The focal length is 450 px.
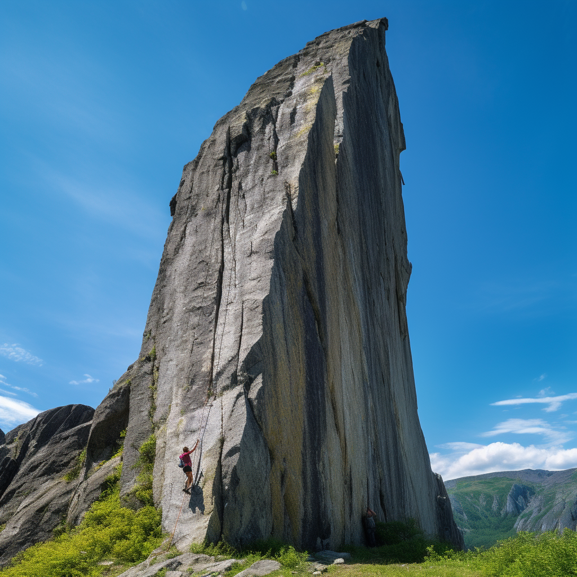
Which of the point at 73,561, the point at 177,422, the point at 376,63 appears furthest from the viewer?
the point at 376,63

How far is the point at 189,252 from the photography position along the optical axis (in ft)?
63.3

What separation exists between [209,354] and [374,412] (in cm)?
1116

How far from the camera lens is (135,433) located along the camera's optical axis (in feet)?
54.0

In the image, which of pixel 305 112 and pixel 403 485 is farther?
pixel 403 485

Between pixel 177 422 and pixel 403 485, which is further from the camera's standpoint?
pixel 403 485

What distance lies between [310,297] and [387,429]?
12.0 m

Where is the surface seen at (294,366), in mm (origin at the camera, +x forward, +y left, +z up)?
(15234, -219, -2638)

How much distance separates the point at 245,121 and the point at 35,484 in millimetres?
19087

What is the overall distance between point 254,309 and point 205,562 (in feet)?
23.8

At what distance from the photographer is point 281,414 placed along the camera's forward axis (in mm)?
13992

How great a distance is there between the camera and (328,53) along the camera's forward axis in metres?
28.0

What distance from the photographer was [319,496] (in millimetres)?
14641

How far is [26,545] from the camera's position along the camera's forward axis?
16.3m

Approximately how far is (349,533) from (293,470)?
4.34m

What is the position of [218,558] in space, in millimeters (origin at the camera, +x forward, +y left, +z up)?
(10672, 1661, -6383)

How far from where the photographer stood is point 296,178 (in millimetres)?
18047

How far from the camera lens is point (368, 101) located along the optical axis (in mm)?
30734

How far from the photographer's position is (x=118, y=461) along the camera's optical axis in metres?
16.7

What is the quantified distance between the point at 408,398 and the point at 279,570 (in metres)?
26.6

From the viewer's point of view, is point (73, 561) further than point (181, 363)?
No

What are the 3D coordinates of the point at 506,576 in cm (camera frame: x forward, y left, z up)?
(874, -422, -558)

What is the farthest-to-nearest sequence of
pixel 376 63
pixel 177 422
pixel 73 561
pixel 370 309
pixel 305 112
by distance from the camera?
pixel 376 63 > pixel 370 309 > pixel 305 112 > pixel 177 422 > pixel 73 561
